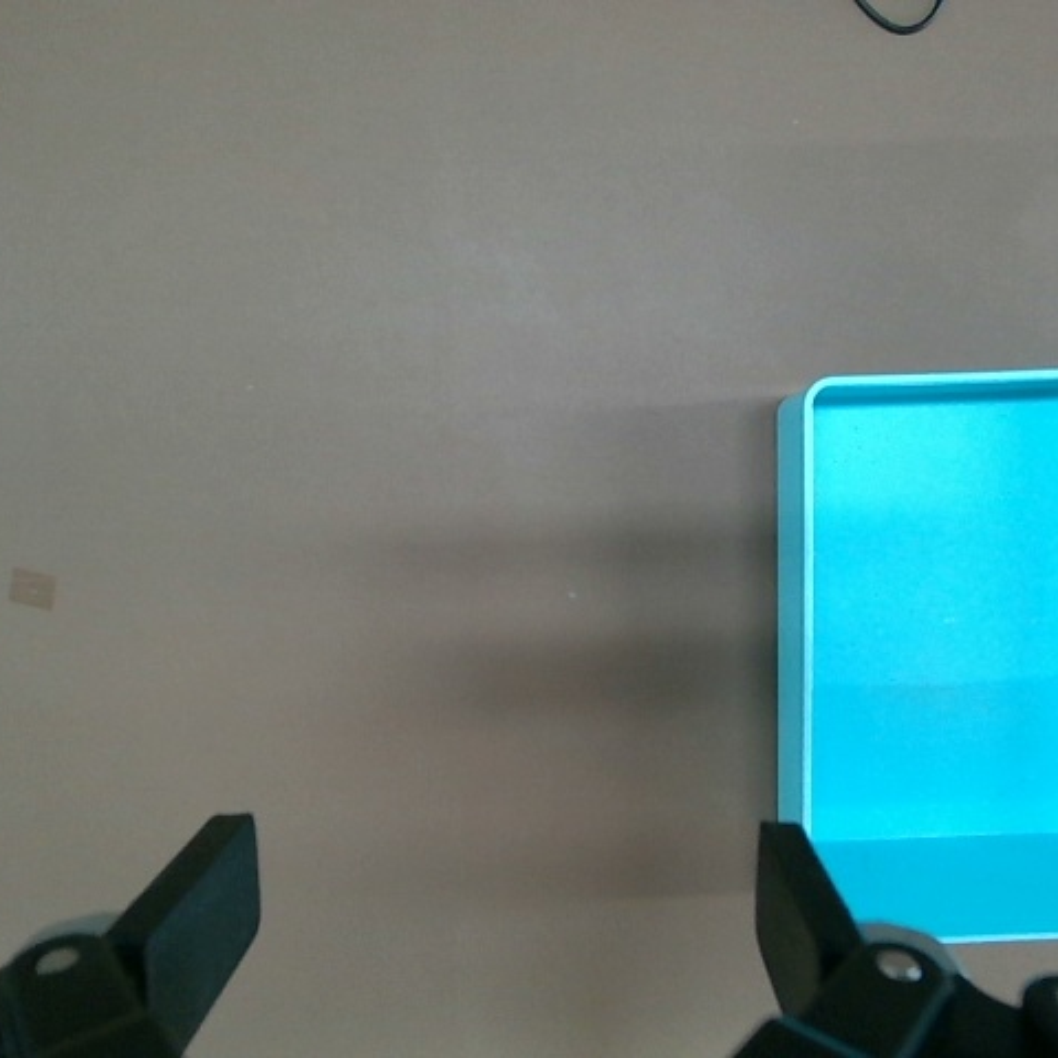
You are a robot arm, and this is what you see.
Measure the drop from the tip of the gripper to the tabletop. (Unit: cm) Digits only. 38.7
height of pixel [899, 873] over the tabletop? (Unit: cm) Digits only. 4.3
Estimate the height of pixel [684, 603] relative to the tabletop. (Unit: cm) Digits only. 0.0
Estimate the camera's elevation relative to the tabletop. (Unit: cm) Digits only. 53.9
